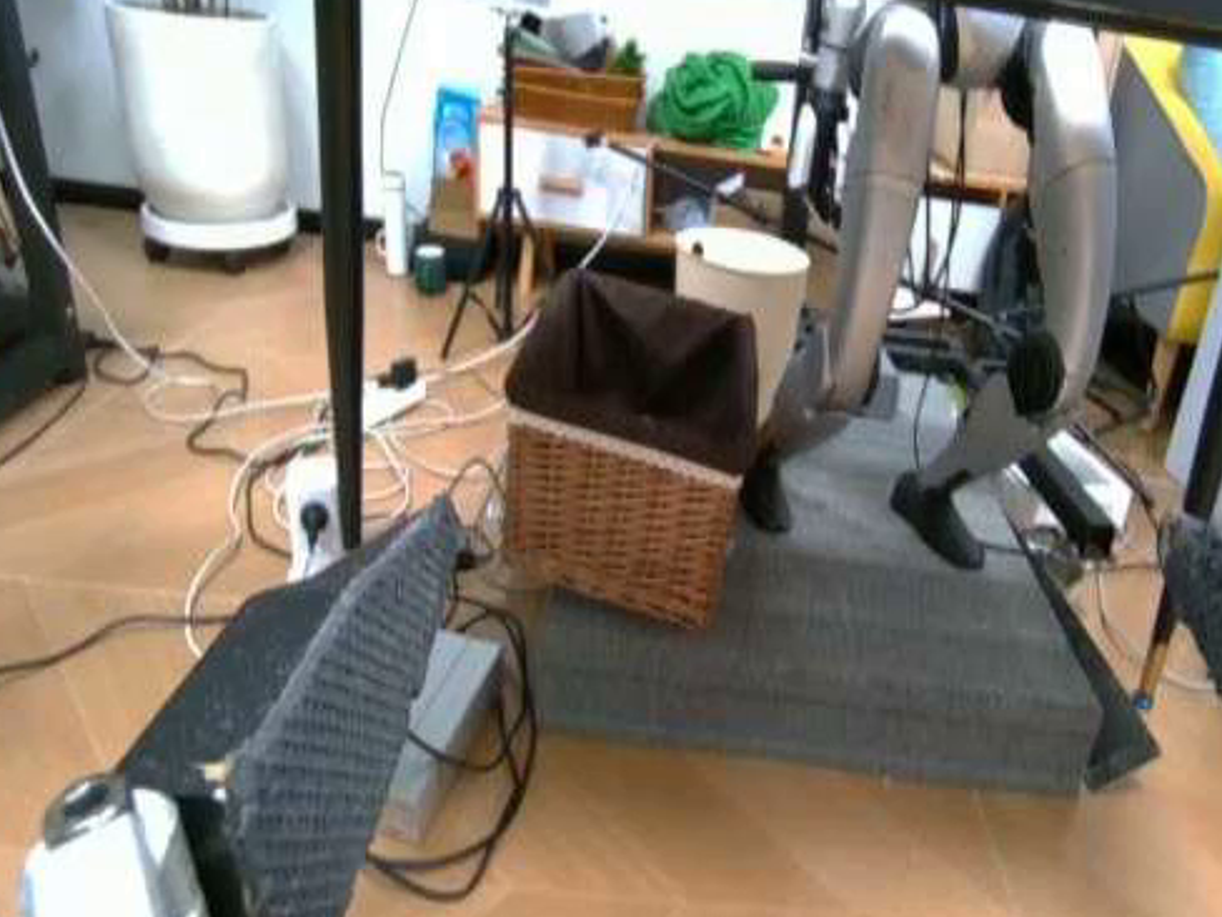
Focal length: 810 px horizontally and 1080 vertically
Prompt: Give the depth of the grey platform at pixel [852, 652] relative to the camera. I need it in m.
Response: 1.114

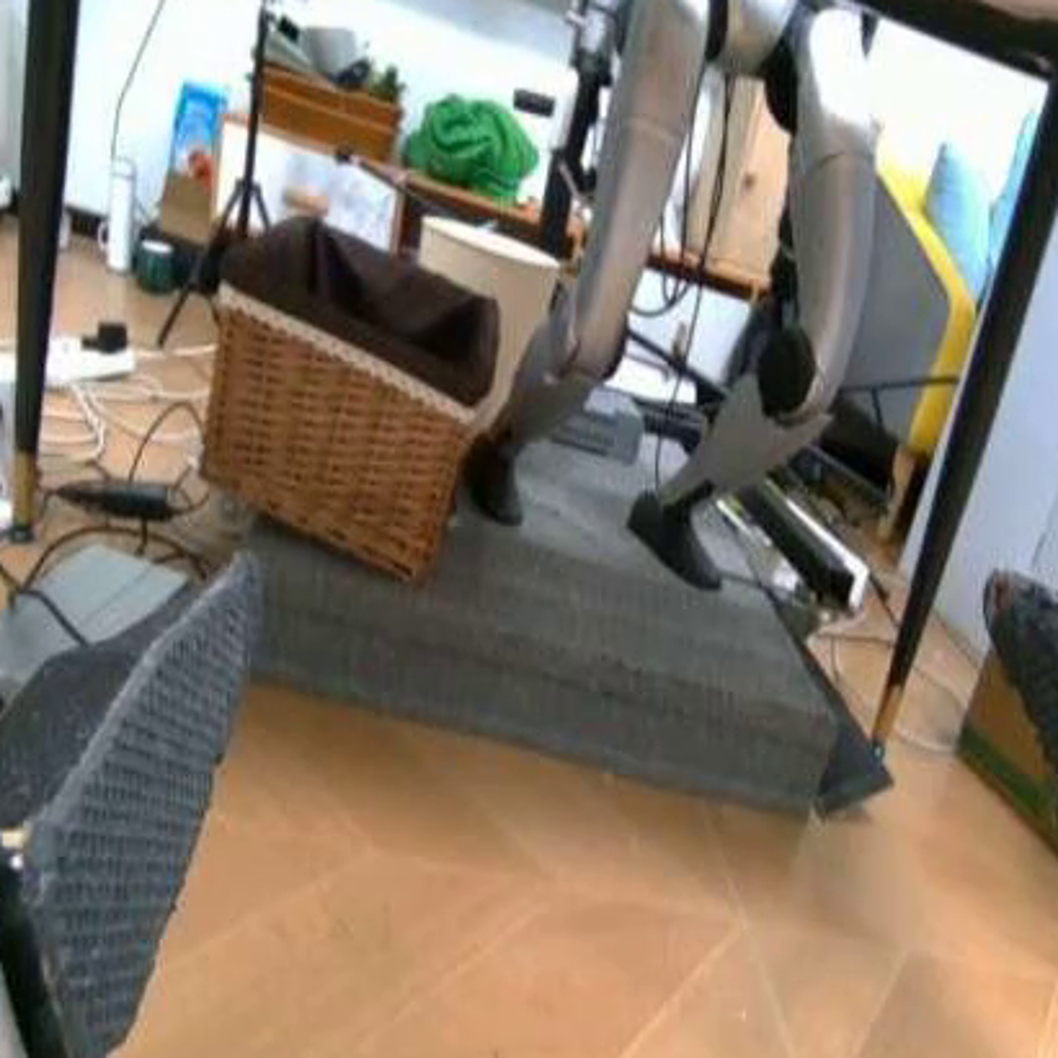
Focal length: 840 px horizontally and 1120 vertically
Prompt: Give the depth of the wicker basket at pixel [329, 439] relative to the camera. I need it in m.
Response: 0.980

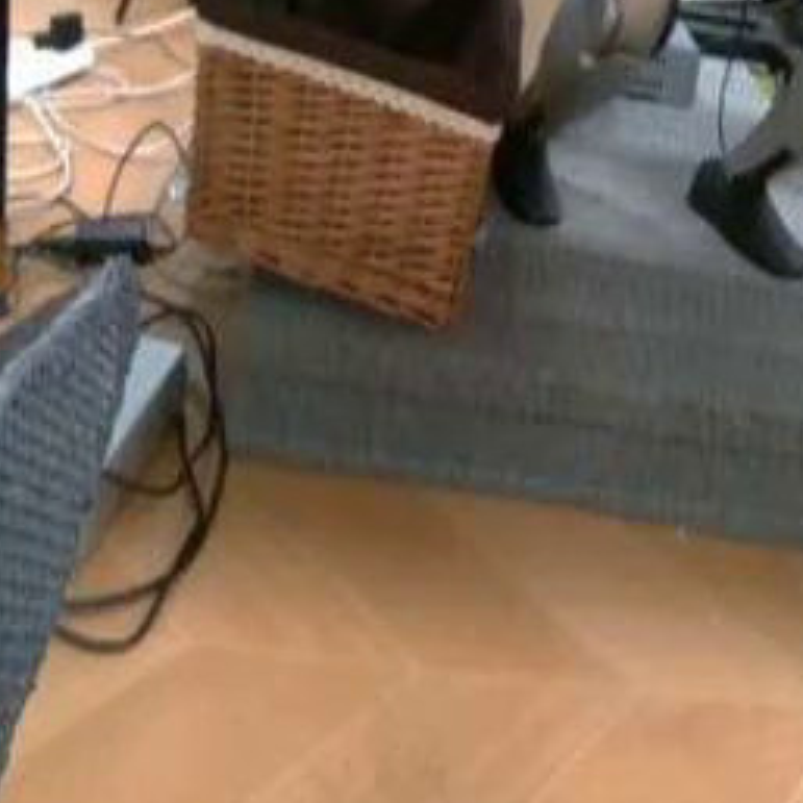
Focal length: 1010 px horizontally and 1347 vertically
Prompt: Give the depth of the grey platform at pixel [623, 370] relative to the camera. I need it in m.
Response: 1.061

